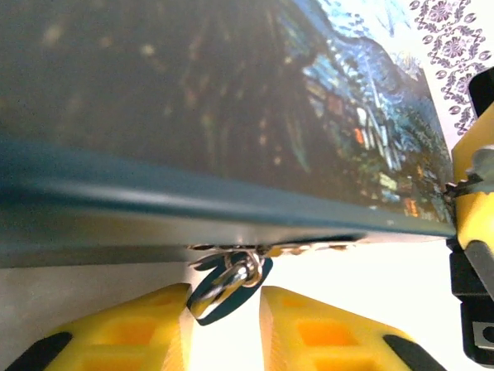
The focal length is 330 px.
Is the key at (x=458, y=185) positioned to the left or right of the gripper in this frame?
right
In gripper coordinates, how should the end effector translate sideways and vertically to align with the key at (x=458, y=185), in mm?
right: 67 / up: 30
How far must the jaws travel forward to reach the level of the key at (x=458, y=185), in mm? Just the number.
14
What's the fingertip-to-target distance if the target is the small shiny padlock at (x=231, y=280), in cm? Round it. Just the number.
2
